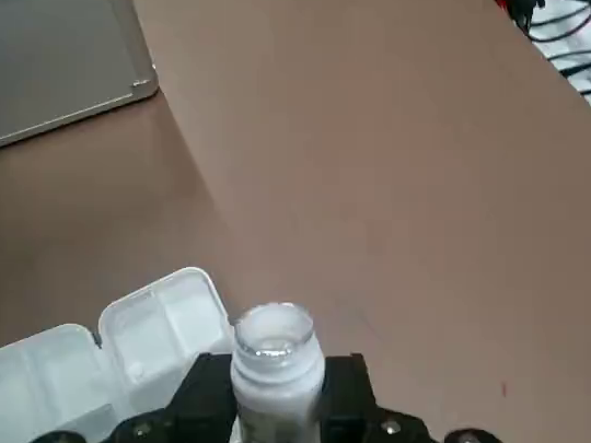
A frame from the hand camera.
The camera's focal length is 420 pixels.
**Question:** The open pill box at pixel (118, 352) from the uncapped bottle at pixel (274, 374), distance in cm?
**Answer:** 18.0 cm

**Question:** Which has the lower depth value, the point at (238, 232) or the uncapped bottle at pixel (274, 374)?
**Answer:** The uncapped bottle at pixel (274, 374)

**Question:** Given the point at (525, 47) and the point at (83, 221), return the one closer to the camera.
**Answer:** The point at (83, 221)

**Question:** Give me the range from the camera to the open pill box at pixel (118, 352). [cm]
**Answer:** 25.7 cm

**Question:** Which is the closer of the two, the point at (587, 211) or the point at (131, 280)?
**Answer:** The point at (131, 280)

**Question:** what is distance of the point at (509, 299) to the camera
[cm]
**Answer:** 30.2 cm

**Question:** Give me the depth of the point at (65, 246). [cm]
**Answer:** 29.5 cm

